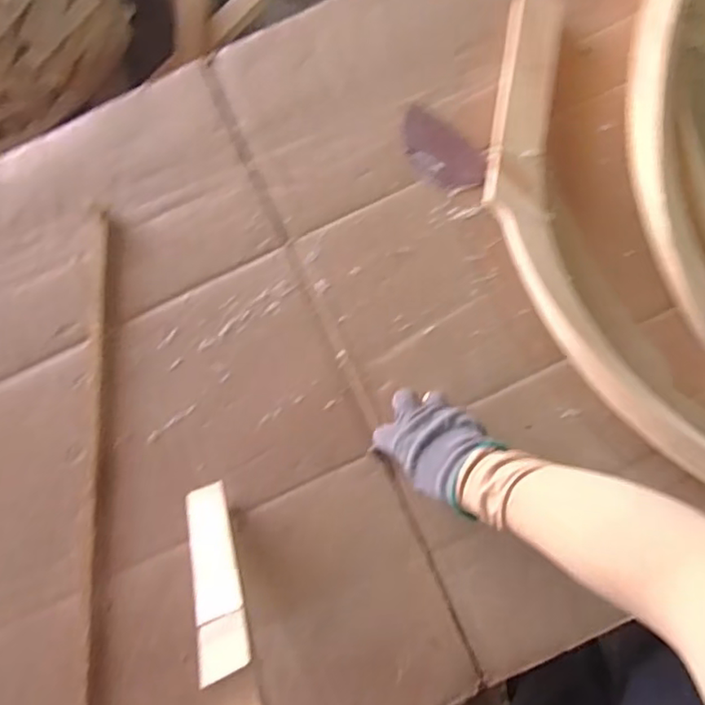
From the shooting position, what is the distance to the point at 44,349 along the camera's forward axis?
0.721 meters

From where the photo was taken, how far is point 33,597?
0.698 metres

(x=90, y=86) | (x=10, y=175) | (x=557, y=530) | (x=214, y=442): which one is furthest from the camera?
(x=90, y=86)

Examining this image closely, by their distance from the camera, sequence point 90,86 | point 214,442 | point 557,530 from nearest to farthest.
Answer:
point 557,530
point 214,442
point 90,86

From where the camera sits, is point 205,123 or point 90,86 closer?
point 205,123

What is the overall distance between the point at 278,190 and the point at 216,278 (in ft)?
0.380

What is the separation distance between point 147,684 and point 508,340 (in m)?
0.503

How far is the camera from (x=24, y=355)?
28.93 inches

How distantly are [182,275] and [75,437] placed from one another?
0.201m

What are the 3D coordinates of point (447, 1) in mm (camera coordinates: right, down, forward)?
(108, -397, 672)

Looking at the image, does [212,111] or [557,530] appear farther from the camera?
[212,111]

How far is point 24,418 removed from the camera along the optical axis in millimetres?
708

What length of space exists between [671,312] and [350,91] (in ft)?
1.361

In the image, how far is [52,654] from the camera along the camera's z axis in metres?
0.695

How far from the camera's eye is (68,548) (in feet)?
2.287

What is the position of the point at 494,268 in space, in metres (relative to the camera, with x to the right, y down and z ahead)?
(0.149, -0.088, 0.627)

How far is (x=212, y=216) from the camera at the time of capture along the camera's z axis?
2.281 feet

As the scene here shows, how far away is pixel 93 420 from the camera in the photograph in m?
0.692

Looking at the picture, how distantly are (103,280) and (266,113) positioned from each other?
254mm

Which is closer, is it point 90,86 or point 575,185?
point 575,185

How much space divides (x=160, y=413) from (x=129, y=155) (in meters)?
0.296

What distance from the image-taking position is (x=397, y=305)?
2.105 feet

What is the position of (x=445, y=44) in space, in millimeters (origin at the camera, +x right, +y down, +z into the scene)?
(105, -343, 664)
